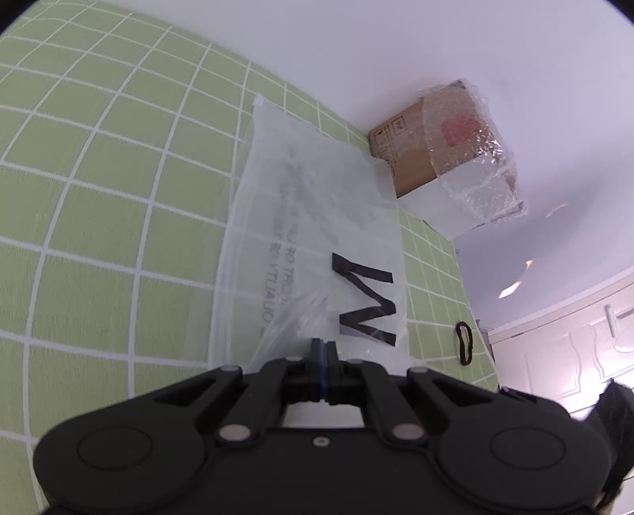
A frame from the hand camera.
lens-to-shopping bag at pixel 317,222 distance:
9.2 inches
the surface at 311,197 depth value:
9.4 inches
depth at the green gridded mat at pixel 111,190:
4.7 inches
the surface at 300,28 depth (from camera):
9.1 inches
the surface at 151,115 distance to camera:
5.9 inches
